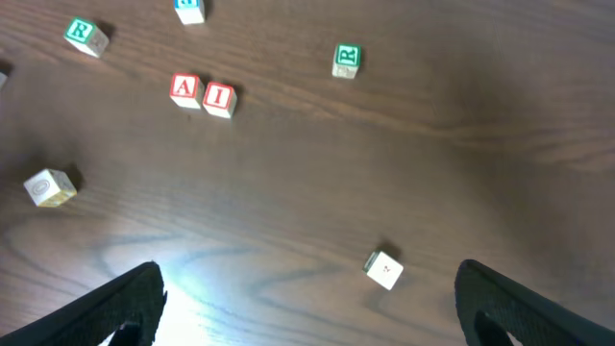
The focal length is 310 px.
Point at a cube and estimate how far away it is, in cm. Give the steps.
Position in the image: (50, 187)
Edge pixels: (39, 172), (60, 204)
Apparent size = √((60 − 39)² + (204 − 172)²) = 38 px
Physical size ≈ 4.2 cm
Depth = focal length × physical size / apparent size = 310 × 4.2 / 38 = 34.3 cm
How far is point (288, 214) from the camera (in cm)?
38.0
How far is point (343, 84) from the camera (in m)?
0.411
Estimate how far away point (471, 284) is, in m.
0.085
